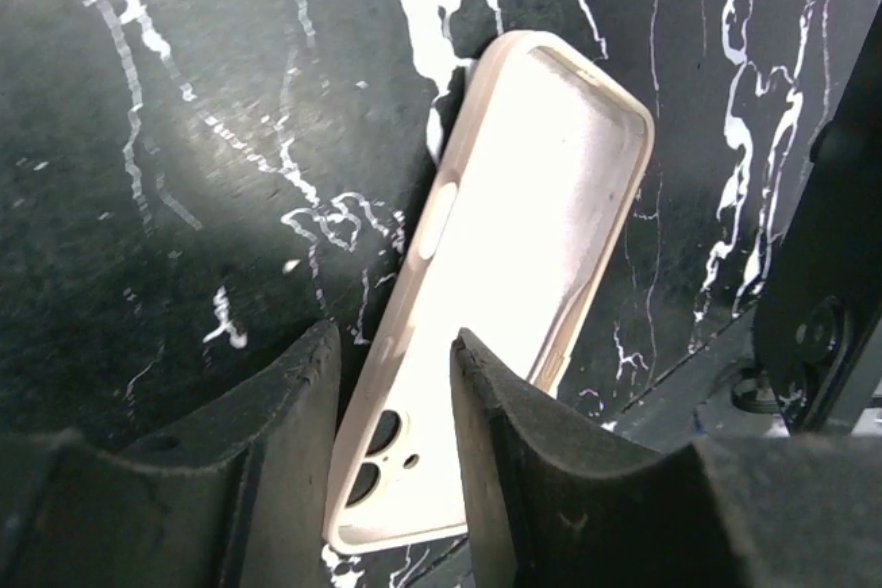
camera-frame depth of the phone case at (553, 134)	7 inches.
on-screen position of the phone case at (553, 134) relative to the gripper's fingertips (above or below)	Above.
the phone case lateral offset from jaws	2 inches right.
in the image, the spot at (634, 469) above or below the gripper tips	Below.
